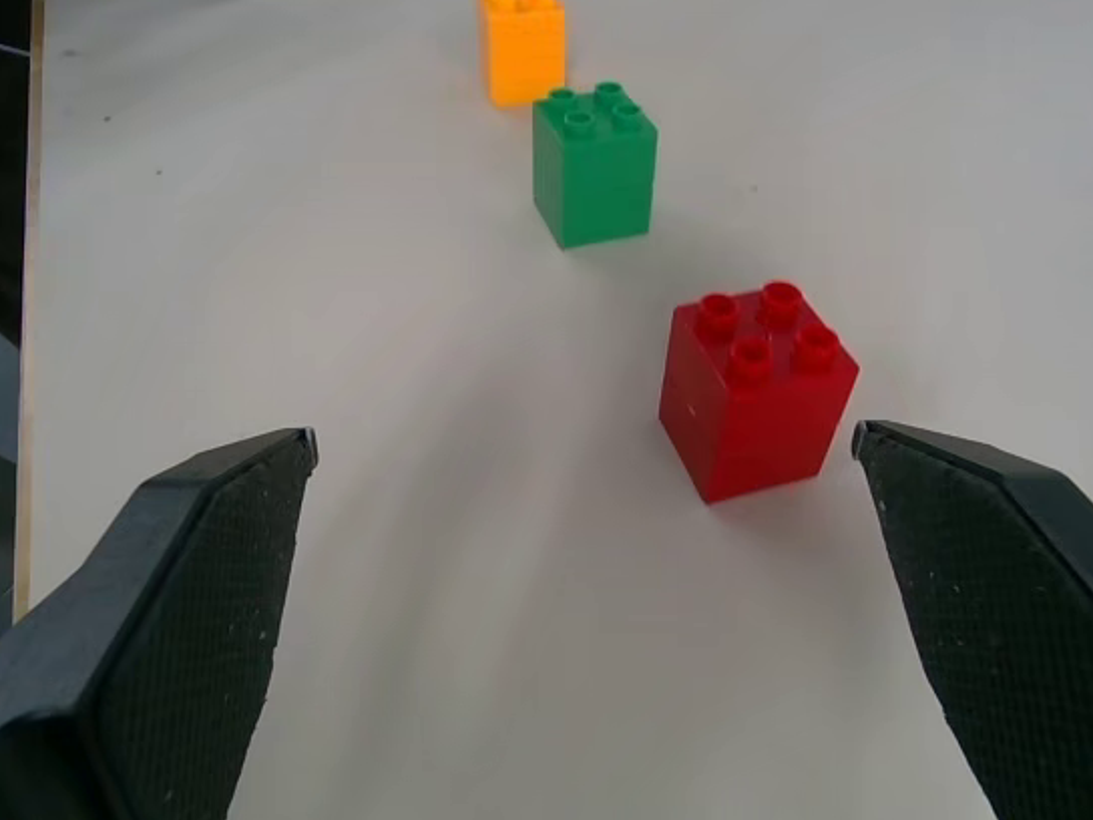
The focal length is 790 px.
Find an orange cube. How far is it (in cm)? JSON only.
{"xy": [521, 21], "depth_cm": 30.9}
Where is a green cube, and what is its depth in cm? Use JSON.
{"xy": [593, 137], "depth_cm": 24.3}
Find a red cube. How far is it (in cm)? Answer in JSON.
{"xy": [758, 378], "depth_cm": 16.8}
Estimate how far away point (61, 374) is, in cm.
22.2
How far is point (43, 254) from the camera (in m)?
0.261
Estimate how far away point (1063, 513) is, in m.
0.070
